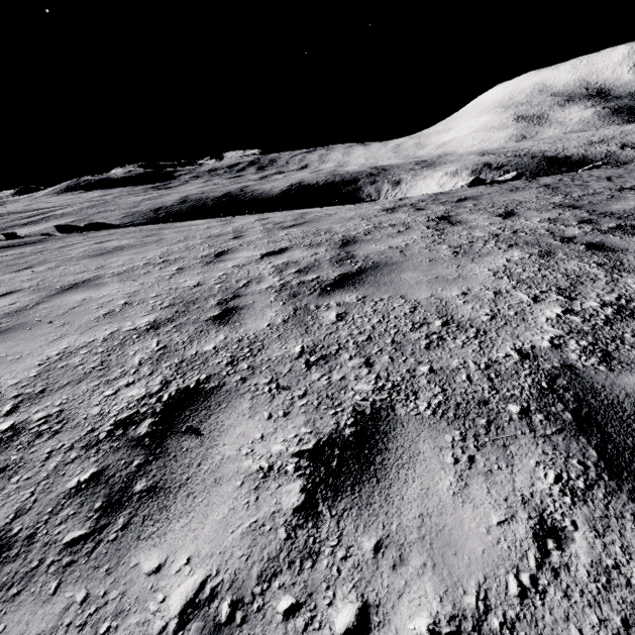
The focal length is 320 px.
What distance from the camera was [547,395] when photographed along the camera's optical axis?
5.52 ft

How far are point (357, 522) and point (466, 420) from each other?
29.3 inches

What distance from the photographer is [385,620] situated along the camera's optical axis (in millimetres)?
942

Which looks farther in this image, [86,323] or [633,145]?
[633,145]

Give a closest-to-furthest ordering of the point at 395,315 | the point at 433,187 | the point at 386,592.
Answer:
1. the point at 386,592
2. the point at 395,315
3. the point at 433,187

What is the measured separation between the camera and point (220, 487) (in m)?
1.40

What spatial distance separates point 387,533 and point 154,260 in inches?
225

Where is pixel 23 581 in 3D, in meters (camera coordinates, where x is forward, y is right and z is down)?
(1.14, -1.05, 0.94)

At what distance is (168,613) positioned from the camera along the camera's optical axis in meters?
1.01

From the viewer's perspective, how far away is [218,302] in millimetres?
3418

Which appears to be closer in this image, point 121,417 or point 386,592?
point 386,592

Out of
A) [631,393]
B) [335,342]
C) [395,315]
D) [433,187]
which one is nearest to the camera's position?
[631,393]

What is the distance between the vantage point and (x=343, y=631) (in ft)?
3.05

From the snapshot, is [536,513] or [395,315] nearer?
[536,513]

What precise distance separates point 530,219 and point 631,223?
3.93ft

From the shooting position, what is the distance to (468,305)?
2703 millimetres

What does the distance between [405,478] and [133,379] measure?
1.90m

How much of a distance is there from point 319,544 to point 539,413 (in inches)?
47.5

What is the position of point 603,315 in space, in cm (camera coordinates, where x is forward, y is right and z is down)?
(233, 204, -1)

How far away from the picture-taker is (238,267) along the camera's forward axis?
4.62m

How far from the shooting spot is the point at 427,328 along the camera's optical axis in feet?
7.99

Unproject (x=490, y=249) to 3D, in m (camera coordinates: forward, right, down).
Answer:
(3.99, 2.12, -0.83)

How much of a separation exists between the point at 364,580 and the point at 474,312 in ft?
6.87
